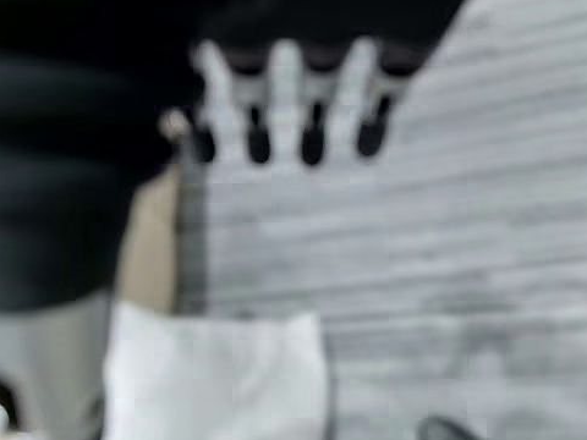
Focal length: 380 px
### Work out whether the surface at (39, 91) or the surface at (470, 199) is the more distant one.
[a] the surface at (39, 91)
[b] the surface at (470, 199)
[b] the surface at (470, 199)

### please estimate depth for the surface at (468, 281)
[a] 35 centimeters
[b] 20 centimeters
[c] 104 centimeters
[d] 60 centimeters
[d] 60 centimeters

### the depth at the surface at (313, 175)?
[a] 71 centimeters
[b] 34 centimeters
[a] 71 centimeters

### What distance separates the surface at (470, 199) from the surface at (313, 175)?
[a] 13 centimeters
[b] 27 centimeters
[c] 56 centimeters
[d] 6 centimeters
[b] 27 centimeters

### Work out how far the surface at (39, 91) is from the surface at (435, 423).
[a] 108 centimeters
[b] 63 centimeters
[b] 63 centimeters

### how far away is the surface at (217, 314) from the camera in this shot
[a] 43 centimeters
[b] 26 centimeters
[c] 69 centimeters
[c] 69 centimeters

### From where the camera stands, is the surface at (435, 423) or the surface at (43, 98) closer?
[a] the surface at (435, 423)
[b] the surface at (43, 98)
[b] the surface at (43, 98)

